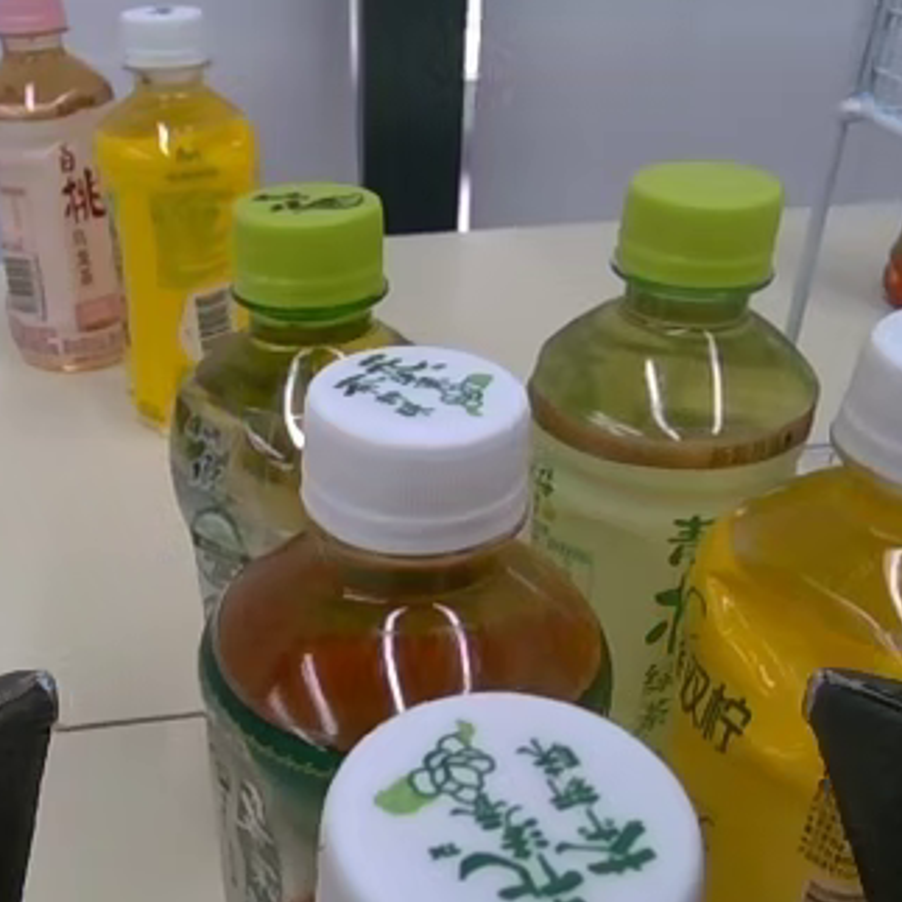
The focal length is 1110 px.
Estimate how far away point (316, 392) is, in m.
0.140
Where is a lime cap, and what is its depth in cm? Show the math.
Pixel: (702, 222)
Endpoints: (625, 217), (775, 232)
Span in the image = √((775 - 625)² + (232 - 217)²) = 151 px
Real span ≈ 2.7 cm
Depth = focal length · real span / span in the image = 1110 · 2.7 / 151 = 19.8 cm
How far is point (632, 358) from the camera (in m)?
0.217
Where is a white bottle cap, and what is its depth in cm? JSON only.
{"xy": [509, 892], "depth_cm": 7.8}
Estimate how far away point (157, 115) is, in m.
0.387
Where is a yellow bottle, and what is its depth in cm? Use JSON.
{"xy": [174, 146], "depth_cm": 38.5}
